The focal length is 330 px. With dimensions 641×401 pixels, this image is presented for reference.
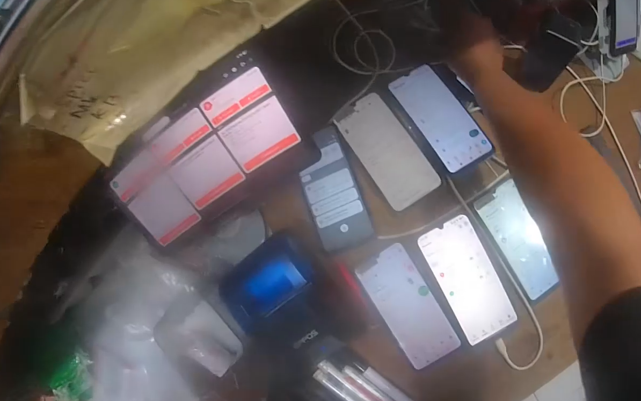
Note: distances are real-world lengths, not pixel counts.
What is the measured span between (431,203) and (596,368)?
0.946 ft

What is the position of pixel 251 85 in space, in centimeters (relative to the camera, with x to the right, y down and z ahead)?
(-7.6, -12.3, 33.3)

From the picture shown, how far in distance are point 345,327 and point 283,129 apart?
0.826ft

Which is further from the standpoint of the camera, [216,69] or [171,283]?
[171,283]

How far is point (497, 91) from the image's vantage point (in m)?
0.282

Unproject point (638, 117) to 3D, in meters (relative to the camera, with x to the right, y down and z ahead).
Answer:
(0.517, -0.174, 0.346)

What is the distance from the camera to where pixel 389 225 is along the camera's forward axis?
0.406 m

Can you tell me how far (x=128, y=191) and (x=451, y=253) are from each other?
416mm

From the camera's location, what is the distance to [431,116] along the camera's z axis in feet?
1.366

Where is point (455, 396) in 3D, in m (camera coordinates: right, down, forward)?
(0.171, 0.255, 0.349)

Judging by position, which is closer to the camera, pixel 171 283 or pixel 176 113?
pixel 176 113

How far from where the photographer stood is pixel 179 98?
33.0 centimetres

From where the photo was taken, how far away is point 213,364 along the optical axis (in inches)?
16.61

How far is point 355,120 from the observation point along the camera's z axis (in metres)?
0.442

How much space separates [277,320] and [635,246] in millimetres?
409

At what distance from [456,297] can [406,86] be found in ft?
0.967

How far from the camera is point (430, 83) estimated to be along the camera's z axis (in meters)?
0.425

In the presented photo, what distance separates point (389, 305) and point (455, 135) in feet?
0.781

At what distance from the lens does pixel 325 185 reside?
0.432 meters

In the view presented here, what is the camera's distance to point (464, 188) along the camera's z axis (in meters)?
0.394
